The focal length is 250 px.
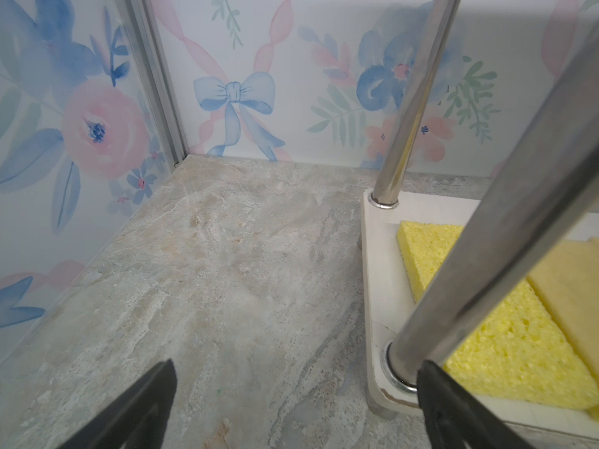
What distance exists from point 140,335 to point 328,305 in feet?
0.58

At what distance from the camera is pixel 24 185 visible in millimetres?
256

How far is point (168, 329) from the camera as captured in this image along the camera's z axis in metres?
0.23

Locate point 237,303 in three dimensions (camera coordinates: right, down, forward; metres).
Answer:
(-0.062, 0.074, 0.248)

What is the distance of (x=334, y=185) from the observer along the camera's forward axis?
0.41 m

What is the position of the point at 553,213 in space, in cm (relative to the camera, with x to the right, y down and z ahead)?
(6.2, -0.2, 6.2)

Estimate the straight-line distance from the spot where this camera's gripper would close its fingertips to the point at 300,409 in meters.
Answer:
0.12

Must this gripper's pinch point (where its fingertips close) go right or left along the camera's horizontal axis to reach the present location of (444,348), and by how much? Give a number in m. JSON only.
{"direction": "right", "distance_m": 0.066}

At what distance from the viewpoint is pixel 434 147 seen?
1.482 feet

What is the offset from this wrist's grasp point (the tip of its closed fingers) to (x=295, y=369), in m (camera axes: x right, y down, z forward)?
(-0.001, 0.059, 0.112)

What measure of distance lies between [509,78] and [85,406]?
60.8 cm

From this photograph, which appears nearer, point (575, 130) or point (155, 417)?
point (575, 130)

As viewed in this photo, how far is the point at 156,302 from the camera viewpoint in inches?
9.70

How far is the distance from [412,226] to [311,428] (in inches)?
6.46

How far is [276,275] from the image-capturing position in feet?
0.90

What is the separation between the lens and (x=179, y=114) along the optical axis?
18.18 inches

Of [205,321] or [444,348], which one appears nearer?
[444,348]

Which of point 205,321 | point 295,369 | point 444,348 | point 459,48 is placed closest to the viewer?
point 444,348

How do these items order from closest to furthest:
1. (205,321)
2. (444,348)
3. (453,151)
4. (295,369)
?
(444,348)
(295,369)
(205,321)
(453,151)

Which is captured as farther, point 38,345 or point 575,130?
point 38,345

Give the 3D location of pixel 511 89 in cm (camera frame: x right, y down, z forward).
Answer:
(32.0, -18.9, 39.0)

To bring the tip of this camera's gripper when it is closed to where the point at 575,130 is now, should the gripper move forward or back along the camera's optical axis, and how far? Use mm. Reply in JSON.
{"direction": "back", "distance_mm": 39}

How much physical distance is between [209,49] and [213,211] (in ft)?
0.81

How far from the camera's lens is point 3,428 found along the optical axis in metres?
0.17

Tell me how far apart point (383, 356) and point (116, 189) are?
415mm

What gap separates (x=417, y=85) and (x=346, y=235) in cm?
17.4

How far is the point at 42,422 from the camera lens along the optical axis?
0.17 m
